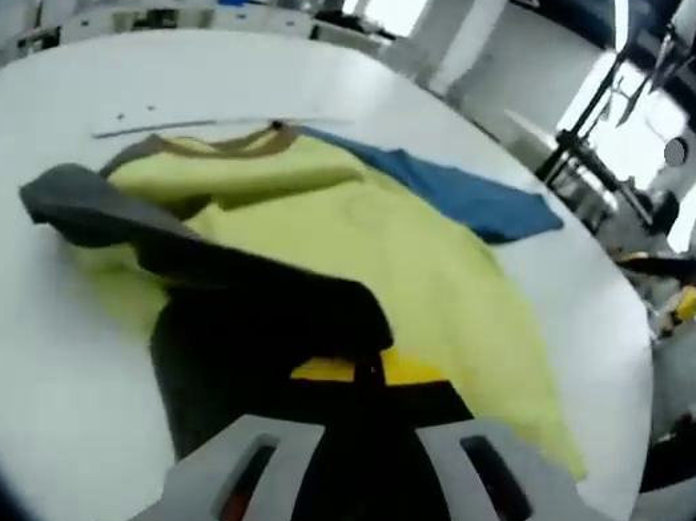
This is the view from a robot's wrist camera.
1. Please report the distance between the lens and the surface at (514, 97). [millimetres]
Approximately 3054 mm.
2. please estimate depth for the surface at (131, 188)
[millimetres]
Approximately 122 mm.
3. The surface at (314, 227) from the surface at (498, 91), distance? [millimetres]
Approximately 4492 mm.
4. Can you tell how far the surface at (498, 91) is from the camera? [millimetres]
Approximately 3193 mm.
